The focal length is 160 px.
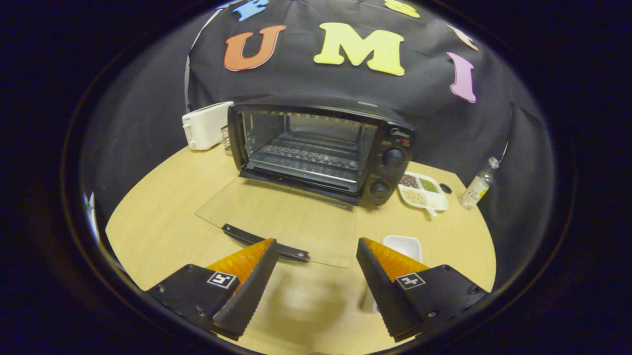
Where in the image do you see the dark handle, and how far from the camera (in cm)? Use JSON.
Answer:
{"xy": [293, 253], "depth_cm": 20.8}

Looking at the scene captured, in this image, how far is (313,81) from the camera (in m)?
0.51

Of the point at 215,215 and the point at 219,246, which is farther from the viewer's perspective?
the point at 215,215

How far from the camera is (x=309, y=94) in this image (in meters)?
0.54

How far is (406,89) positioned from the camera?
1.488 feet

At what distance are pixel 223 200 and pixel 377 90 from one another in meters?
0.65

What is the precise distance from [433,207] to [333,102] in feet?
1.17

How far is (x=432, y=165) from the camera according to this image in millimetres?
617

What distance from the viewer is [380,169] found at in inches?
9.99

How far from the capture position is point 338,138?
476mm

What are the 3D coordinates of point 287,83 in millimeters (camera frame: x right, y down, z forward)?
(-135, -448, 515)

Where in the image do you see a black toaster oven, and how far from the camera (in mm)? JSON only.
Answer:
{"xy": [321, 145], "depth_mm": 460}

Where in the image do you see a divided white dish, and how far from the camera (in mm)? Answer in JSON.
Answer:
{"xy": [423, 191], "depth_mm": 359}

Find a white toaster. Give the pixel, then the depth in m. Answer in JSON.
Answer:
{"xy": [206, 124], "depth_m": 0.405}

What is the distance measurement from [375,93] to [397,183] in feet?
1.50

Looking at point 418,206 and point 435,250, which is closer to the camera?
point 435,250

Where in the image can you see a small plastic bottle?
(478, 185)

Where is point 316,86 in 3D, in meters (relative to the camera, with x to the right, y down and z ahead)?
(-0.017, -0.417, 0.516)

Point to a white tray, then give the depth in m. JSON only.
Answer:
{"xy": [405, 245], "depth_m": 0.215}

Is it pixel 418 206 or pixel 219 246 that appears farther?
pixel 418 206

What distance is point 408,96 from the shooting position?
0.47 metres

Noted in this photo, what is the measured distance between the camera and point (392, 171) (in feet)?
0.81

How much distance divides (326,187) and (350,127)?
250 millimetres
